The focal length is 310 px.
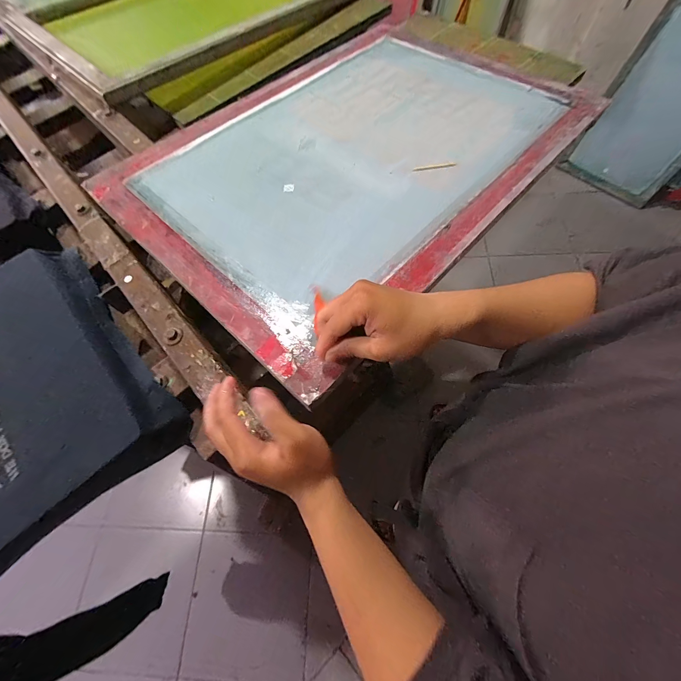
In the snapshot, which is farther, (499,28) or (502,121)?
(499,28)

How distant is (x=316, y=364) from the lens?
0.974 feet

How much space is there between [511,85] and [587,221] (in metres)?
1.423

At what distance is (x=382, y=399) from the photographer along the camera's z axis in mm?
404

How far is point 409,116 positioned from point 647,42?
1.372 m

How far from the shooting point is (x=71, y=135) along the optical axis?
2.441 ft

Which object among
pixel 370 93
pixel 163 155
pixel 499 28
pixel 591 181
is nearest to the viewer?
pixel 163 155

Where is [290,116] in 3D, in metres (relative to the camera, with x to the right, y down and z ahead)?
(-0.081, -0.363, 0.500)

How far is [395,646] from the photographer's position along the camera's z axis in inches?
8.61

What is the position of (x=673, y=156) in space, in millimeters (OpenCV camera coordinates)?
(1373, -759, 1275)

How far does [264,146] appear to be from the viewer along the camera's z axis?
46.2 cm

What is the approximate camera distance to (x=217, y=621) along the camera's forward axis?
99.2 centimetres

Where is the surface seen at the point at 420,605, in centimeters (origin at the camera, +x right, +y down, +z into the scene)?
(6.2, 20.6, 24.0)

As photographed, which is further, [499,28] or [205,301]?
[499,28]

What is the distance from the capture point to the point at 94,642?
2.169ft

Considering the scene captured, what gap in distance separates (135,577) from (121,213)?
117.4 centimetres

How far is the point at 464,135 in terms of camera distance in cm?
44.6

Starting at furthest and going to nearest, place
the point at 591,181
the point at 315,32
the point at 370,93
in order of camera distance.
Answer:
the point at 591,181, the point at 315,32, the point at 370,93

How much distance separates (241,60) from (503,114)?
55.5 cm

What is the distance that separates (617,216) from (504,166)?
5.178 feet

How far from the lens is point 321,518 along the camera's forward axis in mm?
241

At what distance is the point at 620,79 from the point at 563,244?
0.665 metres

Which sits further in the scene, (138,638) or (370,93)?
(138,638)
